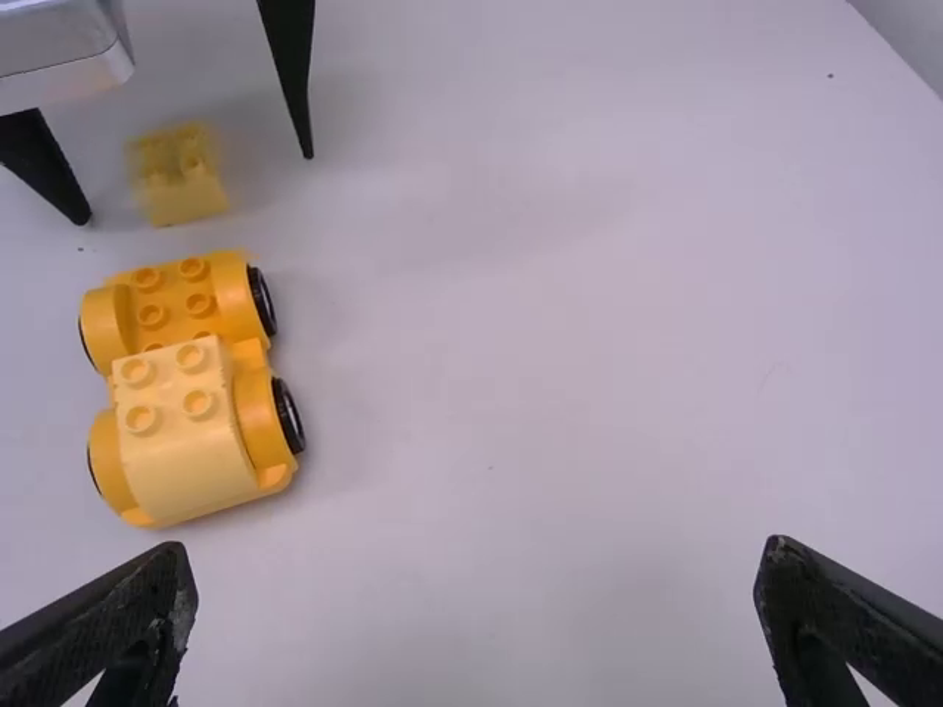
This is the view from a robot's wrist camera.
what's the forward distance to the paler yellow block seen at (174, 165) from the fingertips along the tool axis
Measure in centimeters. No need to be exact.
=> Around 18 centimeters forward.
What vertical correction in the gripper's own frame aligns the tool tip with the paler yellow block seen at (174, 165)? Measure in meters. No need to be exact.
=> It's 0.04 meters up in the gripper's frame.
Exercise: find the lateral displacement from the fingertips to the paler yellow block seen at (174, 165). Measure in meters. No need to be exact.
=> Probably 0.12 meters left.
